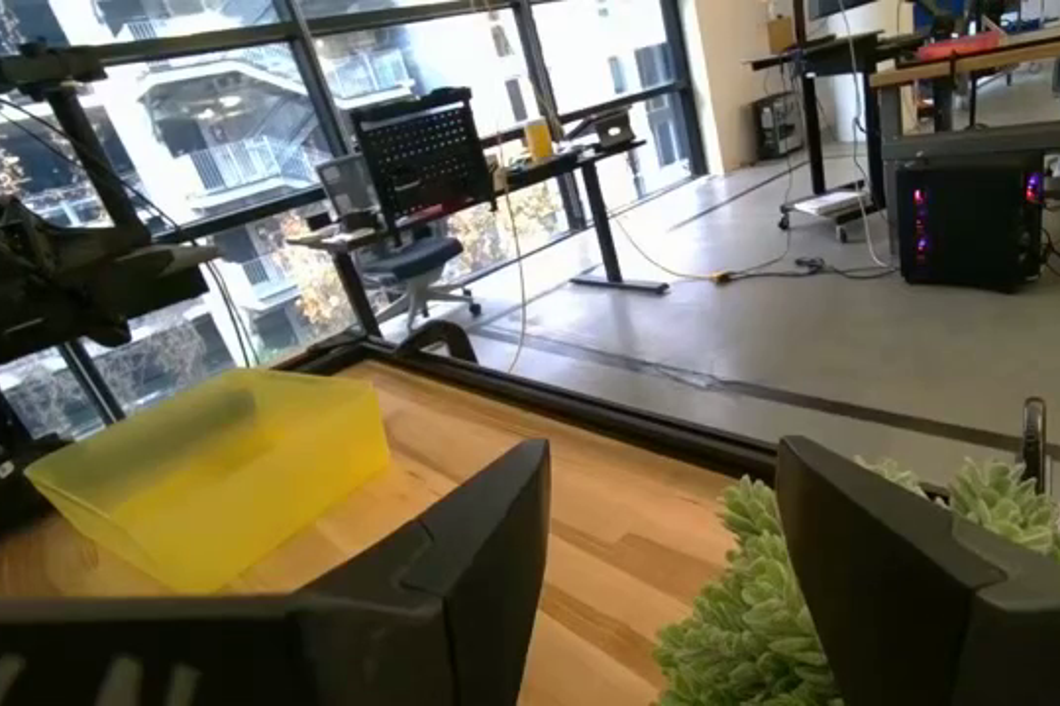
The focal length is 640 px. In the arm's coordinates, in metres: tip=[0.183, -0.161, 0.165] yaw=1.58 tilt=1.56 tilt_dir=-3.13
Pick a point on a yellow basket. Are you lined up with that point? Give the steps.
Yellow basket: at (256, 463)
Where the gripper would land if it went straight down: below the picture
Error right in the picture ≈ -0.285 m
Error up in the picture ≈ 0.290 m
Picture right, in the arm's axes = (cos(yaw), sin(yaw)) = (cos(1.58), sin(1.58)) = (-0.009, 1.000)
Picture up, in the arm's axes = (-sin(yaw), cos(yaw)) = (-1.000, -0.009)
Move = error right * picture right + error up * picture up = -0.285 * (-0.009, 1.000) + 0.290 * (-1.000, -0.009) = (-0.287, -0.288) m
Target = tip + move = (0.183, -0.161) + (-0.287, -0.288) = (-0.104, -0.449) m
Distance to move = sqrt((-0.287)^2 + (-0.288)^2) = 0.407 m
Lined up (within 0.02 m)? 0.407 >= 0.02, so no
